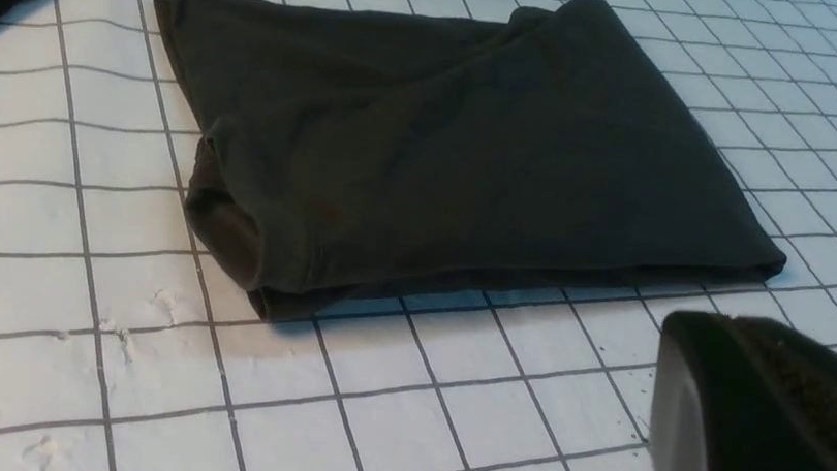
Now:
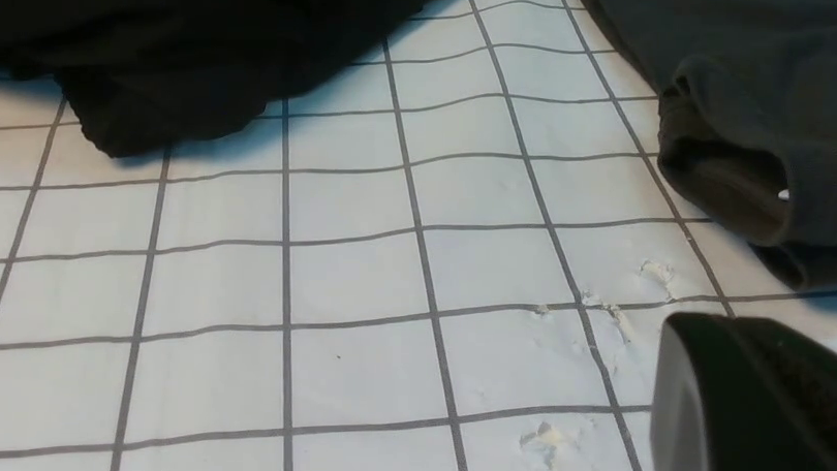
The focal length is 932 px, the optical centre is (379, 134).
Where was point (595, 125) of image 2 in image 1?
[146, 157]
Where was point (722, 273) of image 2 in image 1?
[216, 301]
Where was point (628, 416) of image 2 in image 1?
[115, 427]
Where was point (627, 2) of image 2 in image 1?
[195, 37]
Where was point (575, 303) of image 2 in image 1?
[93, 328]
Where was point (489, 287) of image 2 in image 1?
[22, 313]
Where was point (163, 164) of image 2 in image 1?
out of view
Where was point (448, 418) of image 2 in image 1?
out of view
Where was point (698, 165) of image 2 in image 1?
[216, 208]
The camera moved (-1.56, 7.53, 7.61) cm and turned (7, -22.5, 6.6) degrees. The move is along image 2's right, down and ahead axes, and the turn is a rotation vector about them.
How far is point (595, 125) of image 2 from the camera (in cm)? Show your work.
In image 1: (146, 157)
Lens distortion: small
Corrected for the turn = (146, 157) rotated by (-7, 22.5, -6.6) degrees = (528, 277)
Disparity in y = 277 - 125 = 152 px
Pixels from centre = 277 - 134 = 143 px
Depth = (focal length * move down - pixels from centre * move ahead) / disparity = (932 * 7.53 - 143 * 7.61) / 152 = (7017.96 - 1088.23) / 152 = 5929.73 / 152 = 39.0 cm
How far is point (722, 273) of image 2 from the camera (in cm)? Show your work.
In image 1: (216, 301)
Lens distortion: small
Corrected for the turn = (216, 301) rotated by (-7, 22.5, -6.6) degrees = (616, 423)
Disparity in y = 423 - 273 = 150 px
Pixels from centre = 423 - 134 = 289 px
Depth = (focal length * move down - pixels from centre * move ahead) / disparity = (932 * 7.53 - 289 * 7.61) / 150 = (7017.96 - 2199.29) / 150 = 4818.67 / 150 = 32.1 cm
